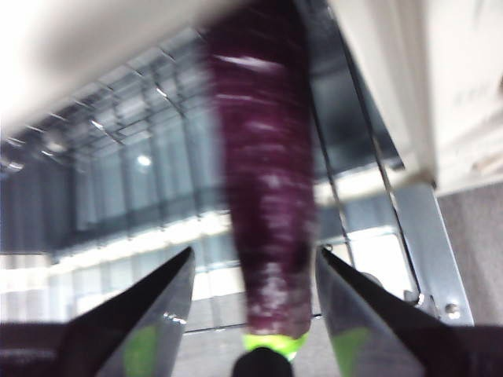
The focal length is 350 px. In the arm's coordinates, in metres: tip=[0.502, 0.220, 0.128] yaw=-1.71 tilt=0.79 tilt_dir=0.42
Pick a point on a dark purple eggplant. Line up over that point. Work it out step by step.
Dark purple eggplant: pixel (262, 197)
Spot straight below the gripper: (257, 255)
Offset right in the image ≈ 0.010 m
Offset up in the image ≈ 0.019 m
Image right, in the arm's axes = (cos(yaw), sin(yaw)) = (cos(-1.71), sin(-1.71)) = (-0.139, -0.990)
Image up, in the arm's axes = (-sin(yaw), cos(yaw)) = (0.990, -0.139)
Move = offset right · image right + offset up · image up = 0.010 · (-0.139, -0.990) + 0.019 · (0.990, -0.139) = (0.017, -0.013) m
Target = tip + move = (0.502, 0.220) + (0.017, -0.013) = (0.519, 0.207) m
Distance to move = √(0.017² + (-0.013)²) = 0.021 m
Lined up to begin with (within 0.02 m)? 0.021 ≥ 0.02, so no
